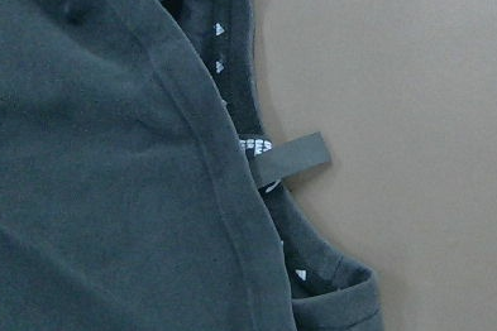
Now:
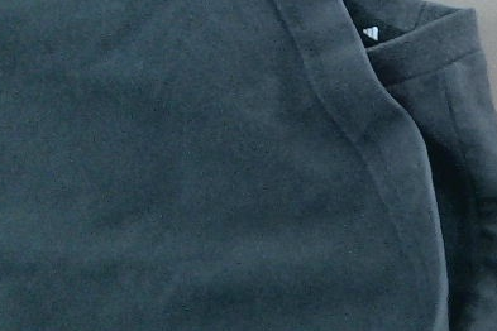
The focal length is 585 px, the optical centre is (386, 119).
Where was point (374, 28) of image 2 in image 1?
[303, 271]
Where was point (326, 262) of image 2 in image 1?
out of view
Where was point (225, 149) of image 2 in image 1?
out of view
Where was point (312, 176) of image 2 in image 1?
out of view
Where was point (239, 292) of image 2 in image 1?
out of view
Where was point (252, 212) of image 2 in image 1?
out of view
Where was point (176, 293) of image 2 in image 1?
out of view
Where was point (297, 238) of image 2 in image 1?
out of view
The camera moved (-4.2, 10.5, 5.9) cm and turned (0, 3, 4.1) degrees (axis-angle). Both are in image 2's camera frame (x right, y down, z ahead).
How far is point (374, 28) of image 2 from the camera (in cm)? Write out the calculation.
In image 1: (303, 271)
Lens distortion: small
With the camera's turn undone = (303, 271) rotated by (0, -3, -4.1) degrees = (283, 279)
Shift in y = 279 − 28 = 251 px
Pixels from centre = 279 − 119 = 160 px
Depth = (focal length × move down − pixels from centre × move ahead) / shift = (585 × 10.5 − 160 × 5.9) / 251 = (6142.5 − 944) / 251 = 5198.5 / 251 = 20.7 cm
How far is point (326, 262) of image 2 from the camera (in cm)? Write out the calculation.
In image 1: out of view, so can't triangulate
Estimated depth ≈ 18.9 cm
